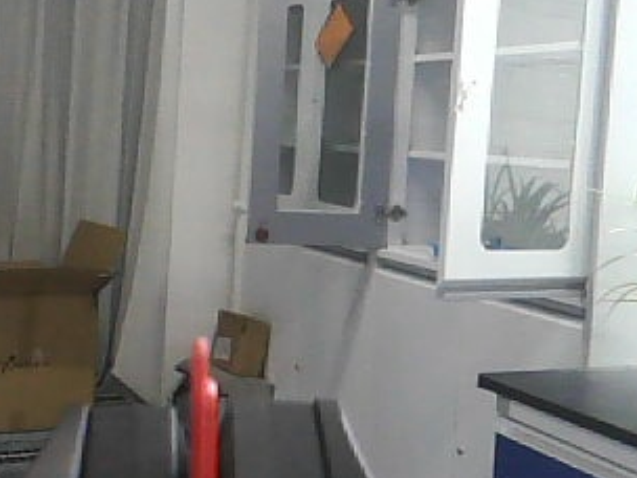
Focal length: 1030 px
- Now determine: the point at (145, 250) or the point at (93, 277), which is farther from the camera?
= point at (145, 250)
- Estimate, in the real 3D scene, the distance from the point at (145, 250) to the point at (300, 40). Report lengths in feet. No need to be exact. Leave out the unit.
= 4
- does the point at (38, 74) sit closer to the lens than the point at (300, 40) does
Reply YES or NO.
= NO
- Please determine whether the point at (135, 110) is closer to the camera than the point at (566, 137). Reply YES or NO.
= NO
- What's the camera's distance to the point at (524, 118) (feet)? No need to be exact. Leave out the unit.
= 7
